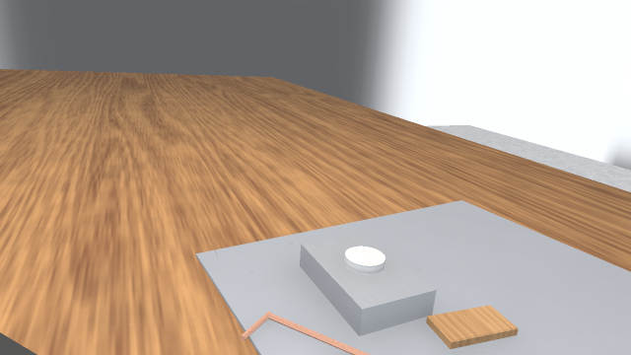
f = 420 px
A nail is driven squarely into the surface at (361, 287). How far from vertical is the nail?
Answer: 0°
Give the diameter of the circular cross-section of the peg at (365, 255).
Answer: 30 mm
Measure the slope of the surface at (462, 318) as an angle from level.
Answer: 0°
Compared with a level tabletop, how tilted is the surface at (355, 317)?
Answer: 90°
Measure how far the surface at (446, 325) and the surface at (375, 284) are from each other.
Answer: 51 mm
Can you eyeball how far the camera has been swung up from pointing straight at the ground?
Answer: 72°
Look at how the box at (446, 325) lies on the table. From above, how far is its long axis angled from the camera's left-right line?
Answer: 19°
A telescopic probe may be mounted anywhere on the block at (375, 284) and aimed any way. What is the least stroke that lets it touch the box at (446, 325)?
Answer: 6 mm
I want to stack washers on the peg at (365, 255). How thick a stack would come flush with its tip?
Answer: 7 mm
